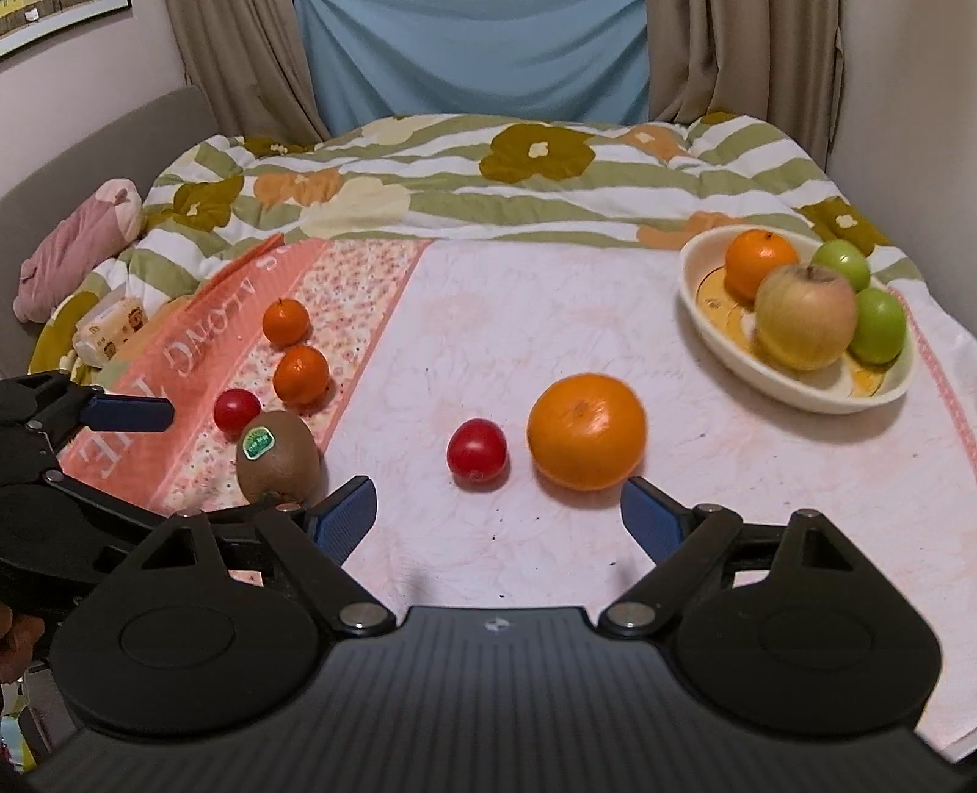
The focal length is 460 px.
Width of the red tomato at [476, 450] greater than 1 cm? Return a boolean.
True
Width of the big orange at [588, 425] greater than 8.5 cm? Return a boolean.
False
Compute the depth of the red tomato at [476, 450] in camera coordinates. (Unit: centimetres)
Around 22.0 cm.
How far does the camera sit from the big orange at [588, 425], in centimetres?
Around 20.2 cm.
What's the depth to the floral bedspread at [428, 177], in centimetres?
Around 92.3 cm.
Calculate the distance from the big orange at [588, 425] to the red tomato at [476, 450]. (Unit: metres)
Around 0.056 m.
